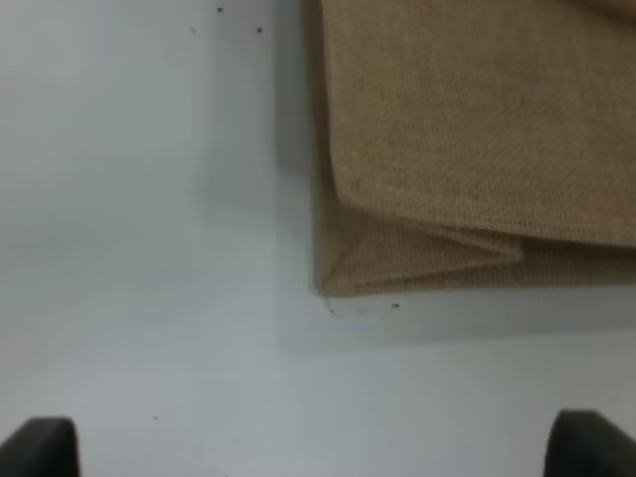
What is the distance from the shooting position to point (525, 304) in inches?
13.57

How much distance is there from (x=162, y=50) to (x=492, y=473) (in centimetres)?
20.8

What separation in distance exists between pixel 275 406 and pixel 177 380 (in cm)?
3.4

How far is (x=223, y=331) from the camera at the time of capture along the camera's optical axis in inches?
12.91

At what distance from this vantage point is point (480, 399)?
324mm

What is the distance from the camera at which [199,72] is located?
0.39 m

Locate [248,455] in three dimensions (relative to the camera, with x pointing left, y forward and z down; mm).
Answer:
(22, 306, 69)

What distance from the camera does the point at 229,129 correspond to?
0.37 metres

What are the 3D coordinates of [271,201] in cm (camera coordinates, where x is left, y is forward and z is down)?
(1.7, 35.8, -1.4)

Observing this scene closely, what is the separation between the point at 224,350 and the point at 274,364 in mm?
17

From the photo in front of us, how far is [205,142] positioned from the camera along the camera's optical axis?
0.37 meters

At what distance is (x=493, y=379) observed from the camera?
0.33 meters

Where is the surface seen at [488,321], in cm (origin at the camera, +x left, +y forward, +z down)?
(-6.0, 34.0, 2.9)

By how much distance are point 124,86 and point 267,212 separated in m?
0.08

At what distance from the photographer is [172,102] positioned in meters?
0.38

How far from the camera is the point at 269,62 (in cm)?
39.3

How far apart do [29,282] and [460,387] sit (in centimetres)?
15.2

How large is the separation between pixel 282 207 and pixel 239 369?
67 mm
